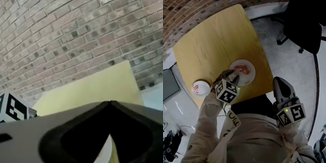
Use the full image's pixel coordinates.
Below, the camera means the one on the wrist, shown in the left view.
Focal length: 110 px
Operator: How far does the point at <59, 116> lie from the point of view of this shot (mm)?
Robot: approx. 91 millimeters
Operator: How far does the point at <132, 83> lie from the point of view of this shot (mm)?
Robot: approx. 373 millimeters
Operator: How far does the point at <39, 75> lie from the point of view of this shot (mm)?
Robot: approx. 1020 millimeters
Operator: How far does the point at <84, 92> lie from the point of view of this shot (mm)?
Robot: approx. 531 millimeters
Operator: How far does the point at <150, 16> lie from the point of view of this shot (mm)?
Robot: approx. 513 millimeters
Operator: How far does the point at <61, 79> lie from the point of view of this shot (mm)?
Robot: approx. 975 millimeters
